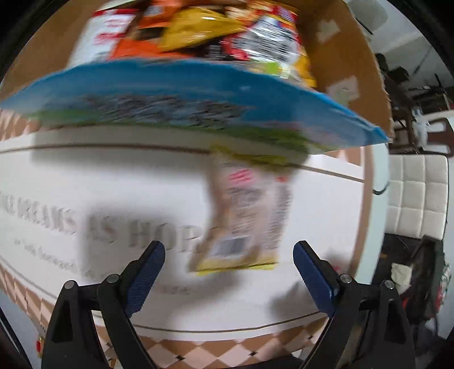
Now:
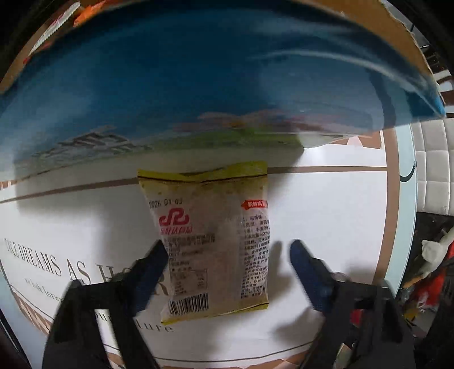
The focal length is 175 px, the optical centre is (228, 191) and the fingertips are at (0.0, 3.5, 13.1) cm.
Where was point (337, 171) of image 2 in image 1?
[329, 174]
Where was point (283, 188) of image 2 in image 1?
[295, 178]
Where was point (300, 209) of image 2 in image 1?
[303, 195]
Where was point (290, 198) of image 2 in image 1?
[298, 187]
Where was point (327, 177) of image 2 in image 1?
[322, 177]
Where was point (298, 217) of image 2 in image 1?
[301, 201]
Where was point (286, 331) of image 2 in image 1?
[278, 304]
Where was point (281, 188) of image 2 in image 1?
[293, 177]
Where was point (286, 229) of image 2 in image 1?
[293, 209]
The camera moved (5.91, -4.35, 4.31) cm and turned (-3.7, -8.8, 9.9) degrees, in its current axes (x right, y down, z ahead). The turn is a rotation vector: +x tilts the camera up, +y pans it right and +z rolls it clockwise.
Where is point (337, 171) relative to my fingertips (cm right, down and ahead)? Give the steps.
Match in image 1: (329, 174)
Lens distortion: too large to triangulate
Estimated depth: about 14.9 cm
Right of the camera: about 10.8 cm
Down from the camera: about -2.0 cm
Offset = (right, down, depth) - fingertips = (10.8, -2.0, 14.9) - (0.0, 3.5, 13.1) = (10.8, -5.5, 1.8) cm
Between the fingers? no
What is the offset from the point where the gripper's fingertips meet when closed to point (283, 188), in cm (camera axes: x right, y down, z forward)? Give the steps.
Match in image 1: (295, 178)
Lens distortion: small
Without the rotation = (295, 178) rotated by (3.7, 8.8, -9.9) degrees = (324, 150)
Parallax in x = 324 - 283 = 41 px
Pixels from centre = 324 - 228 = 96 px
Depth = (focal length * move right - pixels from centre * move ahead) / parallax = (175 * 5.91 - 96 * 4.31) / 41 = (1034.25 - 413.76) / 41 = 620.49 / 41 = 15.1 cm
Right of the camera: about 4.9 cm
Down from the camera: about -0.3 cm
Offset = (right, down, depth) - fingertips = (4.9, -0.3, 15.1) - (0.0, 3.5, 13.1) = (4.9, -3.8, 2.0) cm
Between the fingers? no
